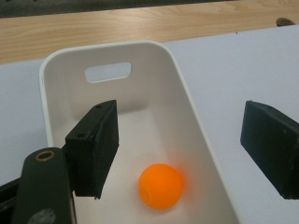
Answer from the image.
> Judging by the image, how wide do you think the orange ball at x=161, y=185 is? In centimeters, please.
My estimate is 4.1 cm.
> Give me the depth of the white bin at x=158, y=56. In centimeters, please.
Depth: 17.3 cm.
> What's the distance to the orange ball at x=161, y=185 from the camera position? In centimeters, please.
It's roughly 18.0 cm from the lens.
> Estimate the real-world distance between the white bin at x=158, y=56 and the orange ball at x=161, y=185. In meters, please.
Close to 0.113 m.
